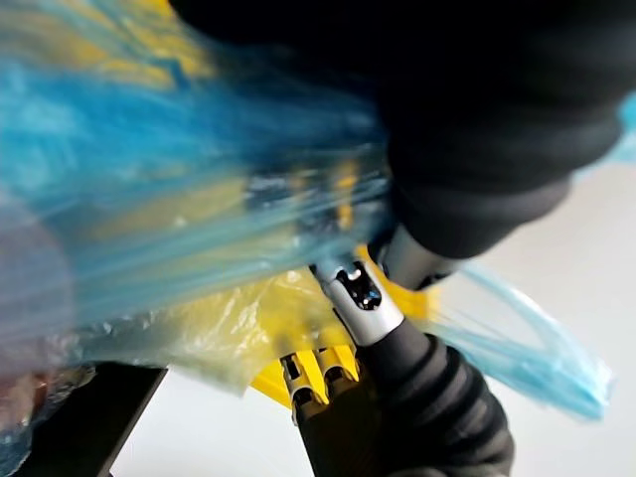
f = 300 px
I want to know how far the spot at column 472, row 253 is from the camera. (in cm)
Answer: 6.7
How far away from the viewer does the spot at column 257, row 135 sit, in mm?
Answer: 77
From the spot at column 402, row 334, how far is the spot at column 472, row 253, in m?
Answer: 0.025
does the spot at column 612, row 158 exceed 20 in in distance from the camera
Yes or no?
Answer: No.
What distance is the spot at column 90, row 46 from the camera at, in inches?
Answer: 3.0
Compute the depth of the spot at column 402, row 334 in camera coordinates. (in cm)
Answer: 7.5
